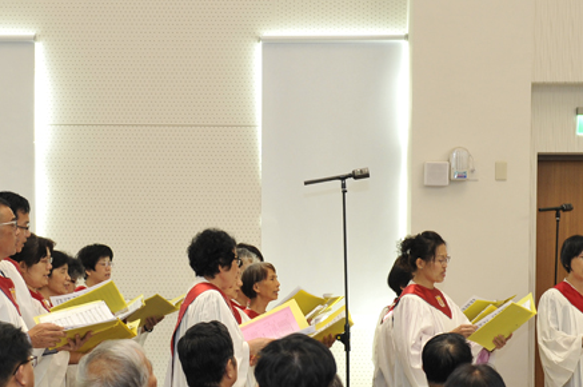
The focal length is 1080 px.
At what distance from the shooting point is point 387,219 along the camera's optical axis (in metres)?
7.73

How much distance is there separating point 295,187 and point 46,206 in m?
1.79

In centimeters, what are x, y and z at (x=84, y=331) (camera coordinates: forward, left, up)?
(437, 85, -57)

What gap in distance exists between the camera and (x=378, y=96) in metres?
7.81

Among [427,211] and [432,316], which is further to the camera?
[427,211]

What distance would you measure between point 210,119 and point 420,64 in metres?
1.51

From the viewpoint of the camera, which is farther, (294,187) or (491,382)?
(294,187)

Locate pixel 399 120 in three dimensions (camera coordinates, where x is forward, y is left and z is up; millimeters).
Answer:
(7807, -757, 506)

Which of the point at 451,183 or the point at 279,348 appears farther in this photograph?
the point at 451,183

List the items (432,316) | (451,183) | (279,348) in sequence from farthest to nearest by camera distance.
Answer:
(451,183), (432,316), (279,348)

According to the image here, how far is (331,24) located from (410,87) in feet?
2.44

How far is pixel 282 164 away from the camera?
25.4 feet

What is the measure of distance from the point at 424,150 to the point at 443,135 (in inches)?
6.3

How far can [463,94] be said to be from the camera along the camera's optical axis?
296 inches

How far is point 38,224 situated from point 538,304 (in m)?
3.51

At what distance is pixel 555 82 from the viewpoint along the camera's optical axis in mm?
7576

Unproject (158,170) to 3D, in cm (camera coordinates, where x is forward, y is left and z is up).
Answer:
(772, 96, 17)

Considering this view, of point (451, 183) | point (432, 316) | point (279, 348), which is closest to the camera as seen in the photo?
point (279, 348)

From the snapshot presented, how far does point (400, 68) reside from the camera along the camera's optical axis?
25.7 feet

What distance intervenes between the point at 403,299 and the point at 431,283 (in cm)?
21

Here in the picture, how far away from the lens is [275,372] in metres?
2.85

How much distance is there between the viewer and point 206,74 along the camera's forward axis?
778 centimetres

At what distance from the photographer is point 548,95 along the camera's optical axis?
7.73 metres
